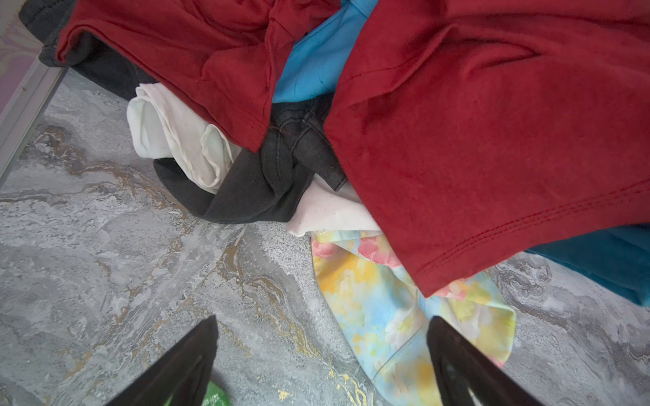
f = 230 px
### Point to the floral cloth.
[405, 316]

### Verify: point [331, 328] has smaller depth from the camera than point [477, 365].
No

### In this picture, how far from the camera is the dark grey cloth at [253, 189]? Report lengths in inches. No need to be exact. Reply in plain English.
It's roughly 8 in from the lens.

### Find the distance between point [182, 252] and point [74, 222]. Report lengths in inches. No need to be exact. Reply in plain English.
I'd say 3 in.

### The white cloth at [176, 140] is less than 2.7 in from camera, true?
No

